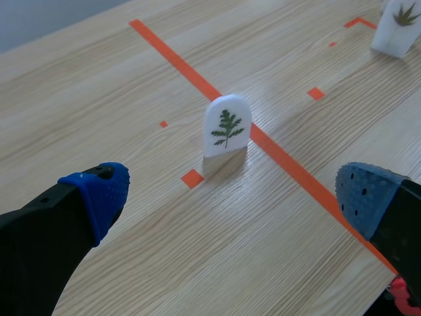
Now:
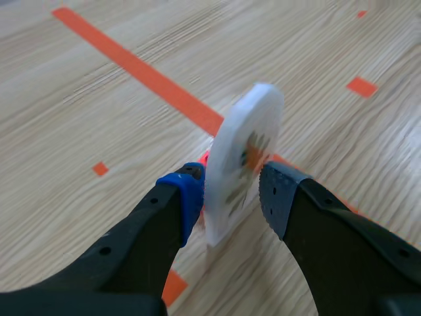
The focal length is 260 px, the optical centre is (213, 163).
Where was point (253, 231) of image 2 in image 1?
[238, 160]
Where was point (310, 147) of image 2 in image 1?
[276, 124]
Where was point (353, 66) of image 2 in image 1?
[315, 80]
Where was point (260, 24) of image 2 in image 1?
[264, 45]
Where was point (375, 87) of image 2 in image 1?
[323, 95]
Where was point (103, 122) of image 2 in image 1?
[164, 99]
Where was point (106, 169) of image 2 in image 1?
[167, 124]
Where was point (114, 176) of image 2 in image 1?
[170, 128]
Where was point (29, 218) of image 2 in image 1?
[128, 144]
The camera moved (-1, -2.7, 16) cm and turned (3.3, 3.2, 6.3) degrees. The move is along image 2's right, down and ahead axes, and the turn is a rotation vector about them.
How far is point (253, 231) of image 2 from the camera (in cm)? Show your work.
In image 1: (238, 160)
Lens distortion: small
Without the rotation = (238, 160) rotated by (-3.3, -3.2, -6.3) degrees = (224, 173)
Disparity in y = 173 - 231 = -58 px
Pixels from centre = 173 - 163 = 10 px
Depth = (focal length · move down - pixels from centre · move ahead) / disparity = (260 · (-2.7) - 10 · 16) / (-58) = (-702 - 160) / (-58) = -862 / (-58) = 14.9 cm
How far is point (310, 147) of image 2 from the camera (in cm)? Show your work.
In image 1: (276, 124)
Lens distortion: small
Without the rotation = (276, 124) rotated by (-3.3, -3.2, -6.3) degrees = (257, 134)
Disparity in x = 257 - 310 = -53 px
Pixels from centre = 257 - 213 = 44 px
Depth = (focal length · move right - pixels from centre · move ahead) / disparity = (260 · (-1) - 44 · 16) / (-53) = (-260 - 704) / (-53) = -964 / (-53) = 18.2 cm
